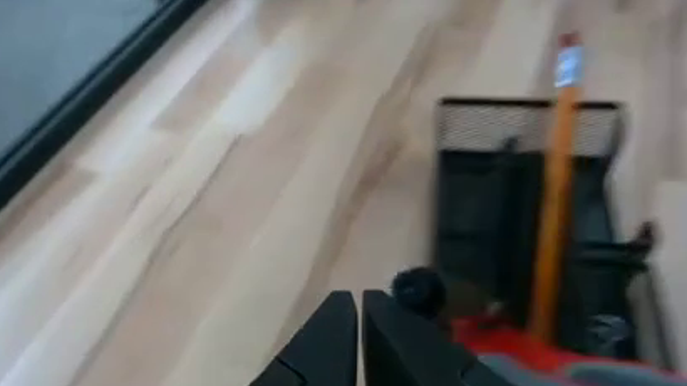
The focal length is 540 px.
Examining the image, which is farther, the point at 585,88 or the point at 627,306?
the point at 585,88

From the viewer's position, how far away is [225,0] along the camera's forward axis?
0.54 m

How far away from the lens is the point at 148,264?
333 mm

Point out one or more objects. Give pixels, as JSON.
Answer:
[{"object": "orange pencil", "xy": [553, 183]}]

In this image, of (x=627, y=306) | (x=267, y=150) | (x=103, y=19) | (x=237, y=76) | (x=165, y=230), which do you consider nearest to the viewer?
(x=627, y=306)

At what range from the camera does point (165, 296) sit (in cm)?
31.6

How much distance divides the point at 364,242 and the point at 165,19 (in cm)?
30.5

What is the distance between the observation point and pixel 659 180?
352 mm

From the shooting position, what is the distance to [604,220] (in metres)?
0.33

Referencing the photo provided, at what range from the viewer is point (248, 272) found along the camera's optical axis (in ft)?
1.06

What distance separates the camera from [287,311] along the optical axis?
305 mm

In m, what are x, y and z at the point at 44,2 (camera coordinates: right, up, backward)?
(-1.336, 0.850, -2.364)

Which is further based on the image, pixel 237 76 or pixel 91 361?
pixel 237 76

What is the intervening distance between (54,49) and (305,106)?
2083 mm

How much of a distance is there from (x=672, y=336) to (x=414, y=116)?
21.4 centimetres

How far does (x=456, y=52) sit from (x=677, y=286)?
244 mm

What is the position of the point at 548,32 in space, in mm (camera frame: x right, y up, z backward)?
(169, 132, -466)

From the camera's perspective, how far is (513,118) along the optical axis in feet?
1.07
